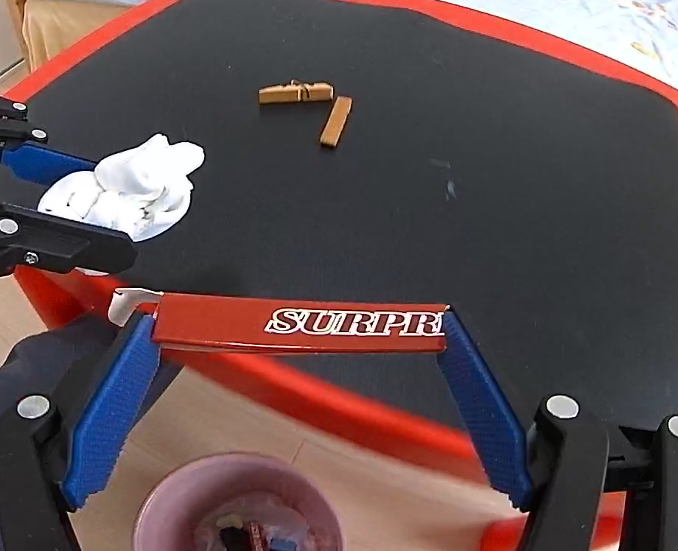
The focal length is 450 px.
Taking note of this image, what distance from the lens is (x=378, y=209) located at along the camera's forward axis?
28.1 cm

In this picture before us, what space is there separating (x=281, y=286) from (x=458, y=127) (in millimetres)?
201

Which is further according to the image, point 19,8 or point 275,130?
point 19,8

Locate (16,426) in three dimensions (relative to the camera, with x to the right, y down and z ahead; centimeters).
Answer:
(-5.6, 3.0, 6.3)

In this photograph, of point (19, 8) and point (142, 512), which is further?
point (19, 8)

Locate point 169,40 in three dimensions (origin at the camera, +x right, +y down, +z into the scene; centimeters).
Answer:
(-17.5, -24.2, 40.3)

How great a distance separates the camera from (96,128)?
31.4cm

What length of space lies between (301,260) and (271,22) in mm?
325

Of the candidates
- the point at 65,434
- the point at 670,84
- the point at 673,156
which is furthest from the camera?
the point at 670,84

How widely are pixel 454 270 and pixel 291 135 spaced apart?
155 millimetres

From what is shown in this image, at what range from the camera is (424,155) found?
314mm

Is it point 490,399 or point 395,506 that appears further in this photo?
point 395,506

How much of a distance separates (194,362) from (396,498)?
489 mm

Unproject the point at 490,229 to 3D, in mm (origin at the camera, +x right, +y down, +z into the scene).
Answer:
(97, -27, 277)

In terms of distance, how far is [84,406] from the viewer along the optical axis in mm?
75

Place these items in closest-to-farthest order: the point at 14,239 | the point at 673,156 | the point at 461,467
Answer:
the point at 14,239 < the point at 461,467 < the point at 673,156

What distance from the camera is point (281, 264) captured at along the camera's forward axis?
0.252m

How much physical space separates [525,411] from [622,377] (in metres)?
0.190

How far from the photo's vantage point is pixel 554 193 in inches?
11.87

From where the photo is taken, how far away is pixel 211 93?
0.348 metres

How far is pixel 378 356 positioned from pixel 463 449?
0.063 metres

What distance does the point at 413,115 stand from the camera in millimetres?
343

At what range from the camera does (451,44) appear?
0.429 metres
